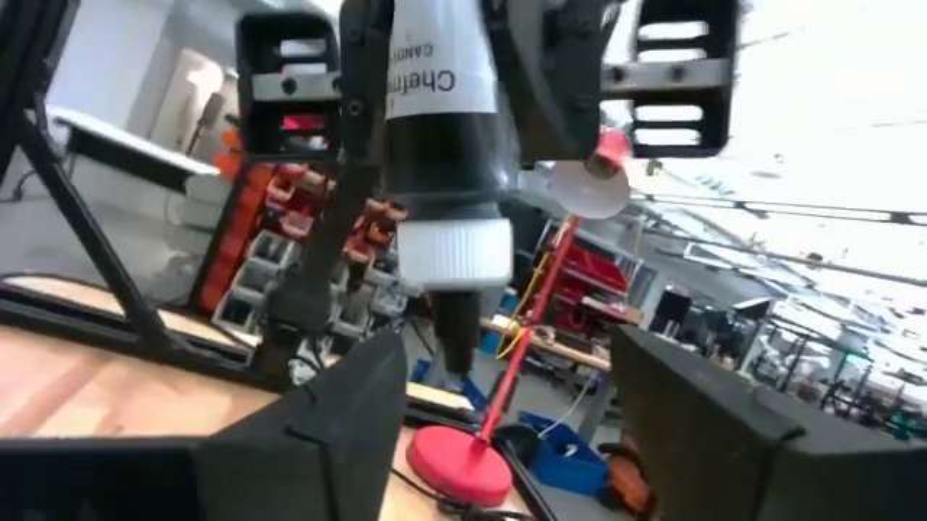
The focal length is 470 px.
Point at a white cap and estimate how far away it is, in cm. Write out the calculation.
Location: (455, 252)
Edges: (454, 220), (454, 288)
Size in the image = 288 - 220 = 68 px
Real size ~ 1.5 cm
Distance from the camera = focal length * real size / size in the image = 470 * 1.5 / 68 = 10.4 cm
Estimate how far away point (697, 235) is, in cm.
530.1
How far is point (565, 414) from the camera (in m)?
3.38
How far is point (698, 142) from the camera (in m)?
0.17
